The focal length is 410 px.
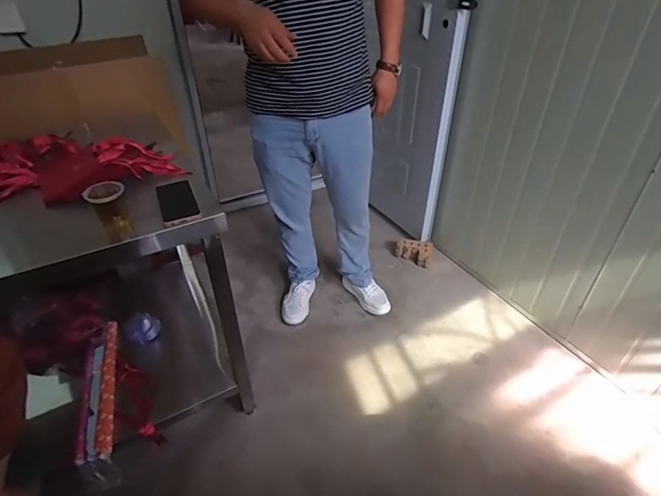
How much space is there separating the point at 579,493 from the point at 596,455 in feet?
0.459

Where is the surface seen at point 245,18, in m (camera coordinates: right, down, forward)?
(-0.218, -0.589, 1.042)

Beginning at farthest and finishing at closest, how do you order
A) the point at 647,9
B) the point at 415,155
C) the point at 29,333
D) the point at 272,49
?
the point at 415,155
the point at 29,333
the point at 647,9
the point at 272,49

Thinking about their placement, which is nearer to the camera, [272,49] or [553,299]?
[272,49]

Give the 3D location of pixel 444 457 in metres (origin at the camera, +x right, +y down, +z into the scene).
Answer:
(0.358, 0.659, 1.274)

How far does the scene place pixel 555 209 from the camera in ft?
4.940

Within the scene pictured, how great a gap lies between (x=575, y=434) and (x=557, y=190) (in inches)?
32.88

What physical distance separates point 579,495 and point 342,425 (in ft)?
2.406

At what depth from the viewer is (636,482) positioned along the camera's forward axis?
1.225 meters

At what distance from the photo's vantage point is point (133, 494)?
3.800 feet

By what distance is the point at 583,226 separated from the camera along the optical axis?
55.75 inches

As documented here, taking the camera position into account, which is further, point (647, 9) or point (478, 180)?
point (478, 180)

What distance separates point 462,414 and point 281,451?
24.33 inches

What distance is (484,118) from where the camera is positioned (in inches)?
65.48

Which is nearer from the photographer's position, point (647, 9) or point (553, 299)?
point (647, 9)

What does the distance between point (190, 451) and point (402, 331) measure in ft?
2.928

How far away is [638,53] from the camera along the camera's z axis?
43.68 inches

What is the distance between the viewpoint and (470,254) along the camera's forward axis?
194.4cm

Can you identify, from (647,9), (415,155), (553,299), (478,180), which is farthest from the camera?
(415,155)

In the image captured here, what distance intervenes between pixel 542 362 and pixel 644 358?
321mm

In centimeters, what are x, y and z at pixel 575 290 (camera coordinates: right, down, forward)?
(90.7, 15.5, 150.0)

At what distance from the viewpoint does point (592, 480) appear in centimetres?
124.0

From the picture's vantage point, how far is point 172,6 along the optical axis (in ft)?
6.264
